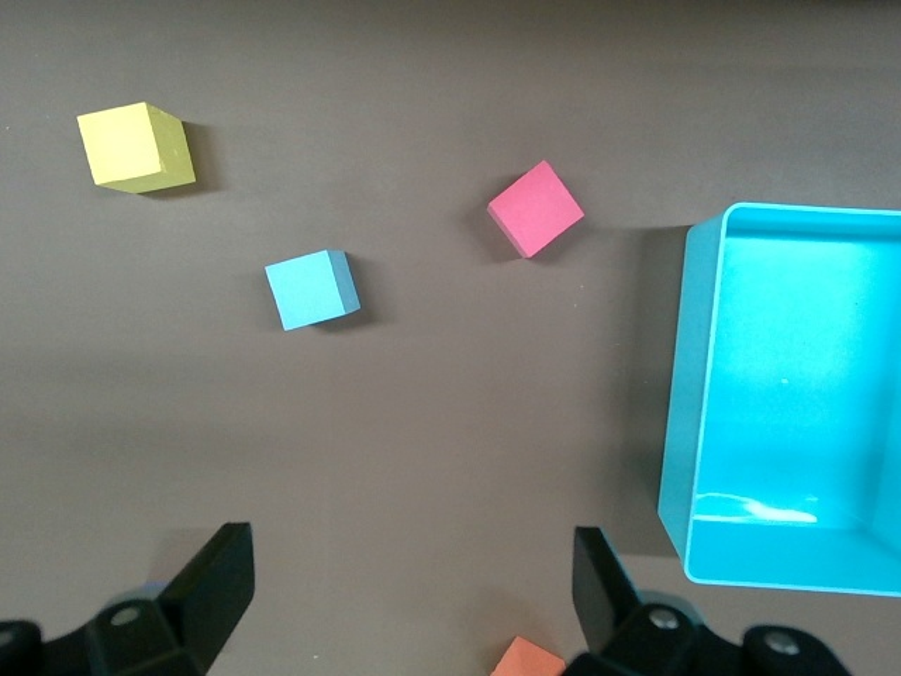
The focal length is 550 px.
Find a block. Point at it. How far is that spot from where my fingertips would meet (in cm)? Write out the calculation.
Where the fingertips would meet: pixel (418, 538), depth ~ 16.4 cm
Block: pixel (135, 144), depth ~ 47.0 cm
Forward = object depth - fingertip depth = 47.0 - 16.4 = 30.6 cm
Right of the fingertips ~ -26.6 cm
Down from the fingertips ~ -23.0 cm
Total distance = sqrt(forward**2 + right**2 + down**2) = sqrt(30.6**2 + (-26.6)**2 + (-23.0)**2) = 46.6 cm
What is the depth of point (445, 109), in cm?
51.8
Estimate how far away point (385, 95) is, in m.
0.518
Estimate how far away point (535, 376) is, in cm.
55.2
